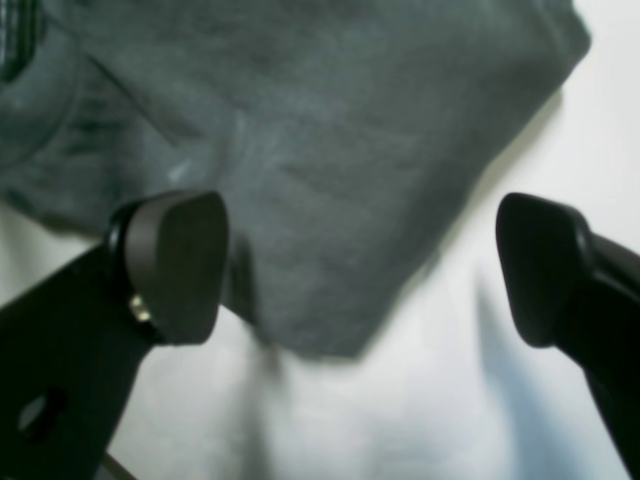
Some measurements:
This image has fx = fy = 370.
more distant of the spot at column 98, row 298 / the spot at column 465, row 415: the spot at column 465, row 415
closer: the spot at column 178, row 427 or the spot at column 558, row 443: the spot at column 558, row 443
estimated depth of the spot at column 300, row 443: 19.7 cm
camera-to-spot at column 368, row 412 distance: 18.6 cm
